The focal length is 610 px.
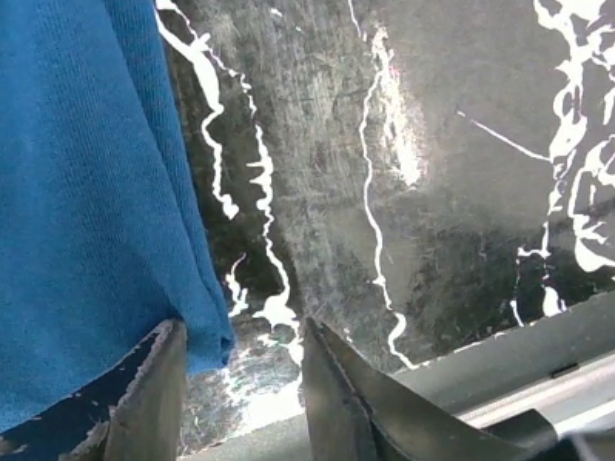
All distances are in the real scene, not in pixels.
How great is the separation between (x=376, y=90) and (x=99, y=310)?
82 mm

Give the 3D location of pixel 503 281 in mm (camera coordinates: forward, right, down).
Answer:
(177, 55, 15)

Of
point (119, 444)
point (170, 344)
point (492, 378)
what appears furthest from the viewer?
point (492, 378)

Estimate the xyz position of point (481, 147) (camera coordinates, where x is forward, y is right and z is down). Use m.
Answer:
(0.160, 0.044, -0.021)

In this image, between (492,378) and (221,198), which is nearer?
(221,198)

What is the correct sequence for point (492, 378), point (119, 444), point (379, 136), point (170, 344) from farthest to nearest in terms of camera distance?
point (492, 378) → point (379, 136) → point (170, 344) → point (119, 444)

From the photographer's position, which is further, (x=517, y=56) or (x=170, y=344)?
(x=517, y=56)

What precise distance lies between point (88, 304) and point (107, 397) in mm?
43

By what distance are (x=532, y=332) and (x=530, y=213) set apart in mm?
55

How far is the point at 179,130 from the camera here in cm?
13.0

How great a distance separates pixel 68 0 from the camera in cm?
11.0

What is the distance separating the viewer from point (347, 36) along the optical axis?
13.9 centimetres

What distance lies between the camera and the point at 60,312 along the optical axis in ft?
0.419

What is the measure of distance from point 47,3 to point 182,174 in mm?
43

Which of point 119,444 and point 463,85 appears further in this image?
point 463,85

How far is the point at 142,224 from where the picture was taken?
127 mm

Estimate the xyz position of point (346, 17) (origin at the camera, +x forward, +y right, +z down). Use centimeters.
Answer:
(13.8, 0.8, -4.7)

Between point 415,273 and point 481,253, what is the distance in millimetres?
20

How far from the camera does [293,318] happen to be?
15.9 centimetres

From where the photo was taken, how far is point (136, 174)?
0.124 meters

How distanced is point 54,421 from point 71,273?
50 millimetres

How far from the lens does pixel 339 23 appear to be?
0.137 m

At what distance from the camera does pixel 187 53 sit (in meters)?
0.129
